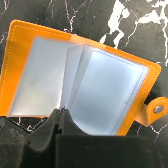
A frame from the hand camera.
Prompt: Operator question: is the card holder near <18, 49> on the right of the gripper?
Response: no

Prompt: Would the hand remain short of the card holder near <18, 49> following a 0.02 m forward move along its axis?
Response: yes

